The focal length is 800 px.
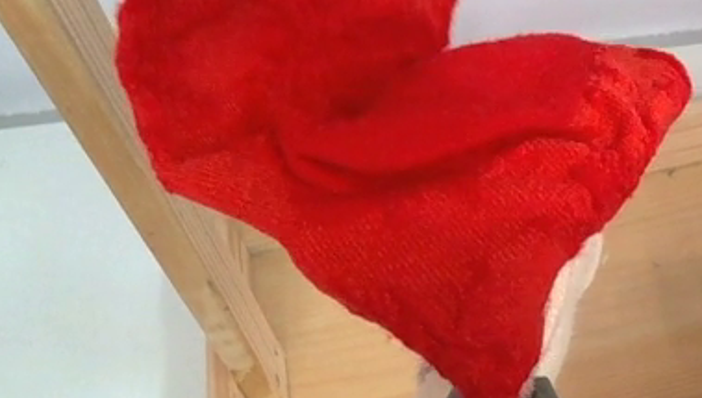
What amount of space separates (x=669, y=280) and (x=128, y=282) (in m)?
0.372

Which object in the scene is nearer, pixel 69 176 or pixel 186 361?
pixel 186 361

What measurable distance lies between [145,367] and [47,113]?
0.910 ft

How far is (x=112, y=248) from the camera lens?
61.7 centimetres

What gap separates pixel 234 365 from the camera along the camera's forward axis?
1.424 ft

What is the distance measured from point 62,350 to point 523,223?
0.513m

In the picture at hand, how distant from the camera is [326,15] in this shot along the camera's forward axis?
11.9cm

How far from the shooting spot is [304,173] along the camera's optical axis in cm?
11.9

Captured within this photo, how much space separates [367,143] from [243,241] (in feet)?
1.492

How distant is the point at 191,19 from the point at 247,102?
0.013m

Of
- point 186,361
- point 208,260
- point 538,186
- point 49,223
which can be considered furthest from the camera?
point 49,223

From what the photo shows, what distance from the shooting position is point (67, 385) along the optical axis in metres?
0.547

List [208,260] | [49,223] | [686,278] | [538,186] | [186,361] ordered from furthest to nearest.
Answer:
1. [49,223]
2. [186,361]
3. [686,278]
4. [208,260]
5. [538,186]

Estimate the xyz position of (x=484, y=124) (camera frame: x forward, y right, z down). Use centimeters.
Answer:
(11.1, 1.9, -1.0)

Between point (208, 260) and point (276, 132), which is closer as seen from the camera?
point (276, 132)

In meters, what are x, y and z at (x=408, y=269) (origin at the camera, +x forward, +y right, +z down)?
(0.113, 0.008, 0.010)

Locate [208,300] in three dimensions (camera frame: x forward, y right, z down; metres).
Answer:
(0.392, -0.065, 0.049)

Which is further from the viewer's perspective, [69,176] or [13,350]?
[69,176]

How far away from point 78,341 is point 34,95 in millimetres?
241

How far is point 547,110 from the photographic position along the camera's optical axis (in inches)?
4.29

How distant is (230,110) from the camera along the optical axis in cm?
12.3

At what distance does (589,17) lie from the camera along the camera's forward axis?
0.649 metres

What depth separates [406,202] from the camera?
11.3 cm
